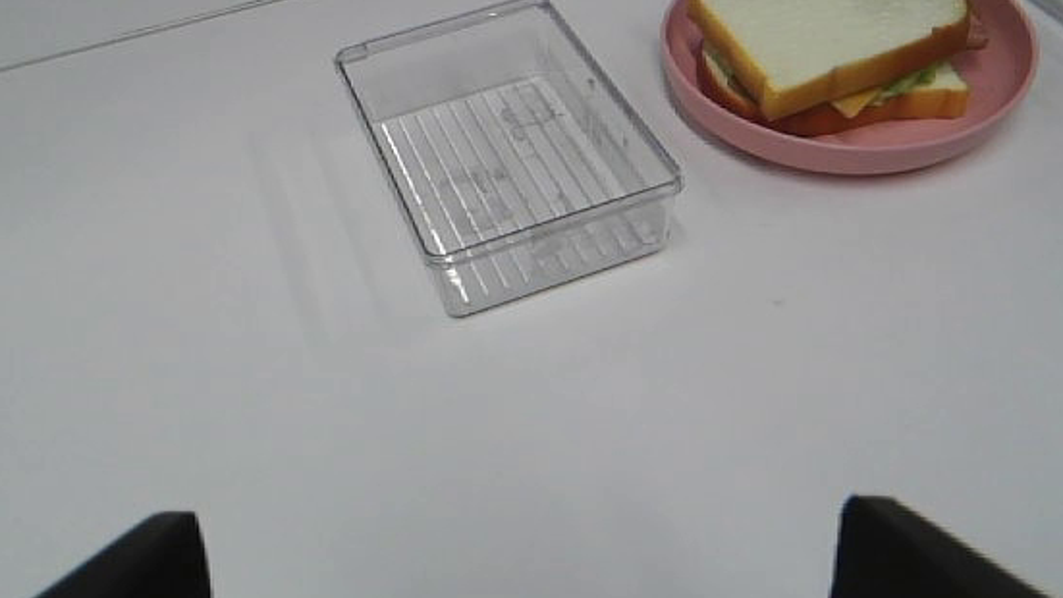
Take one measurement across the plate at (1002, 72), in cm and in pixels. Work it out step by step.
Actual size ≈ 20.5 cm
Edges: (662, 57), (1036, 57)
Size in the image = 1036 − 662 = 374 px
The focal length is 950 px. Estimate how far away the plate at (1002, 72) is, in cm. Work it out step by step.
Distance from the camera = focal length × actual size ÷ size in the image = 950 × 20.5 ÷ 374 = 52.1 cm
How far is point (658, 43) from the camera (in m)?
0.619
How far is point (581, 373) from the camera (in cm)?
44.9
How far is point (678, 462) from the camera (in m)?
0.413
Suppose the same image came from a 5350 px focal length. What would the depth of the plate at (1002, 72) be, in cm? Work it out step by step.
Distance from the camera = focal length × actual size ÷ size in the image = 5350 × 20.5 ÷ 374 = 293.2 cm
